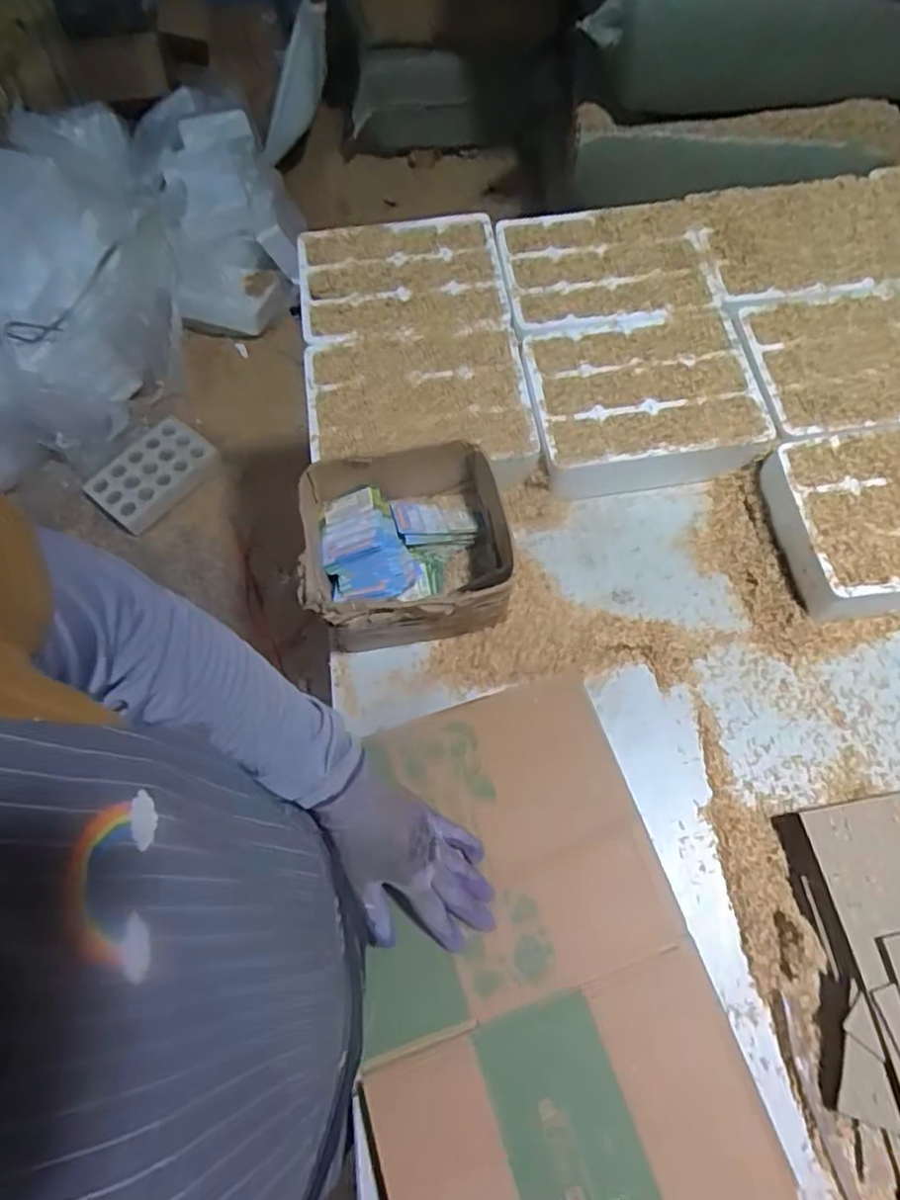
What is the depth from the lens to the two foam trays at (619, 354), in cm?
78.4
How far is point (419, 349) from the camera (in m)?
0.750
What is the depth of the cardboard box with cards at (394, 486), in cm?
65.3
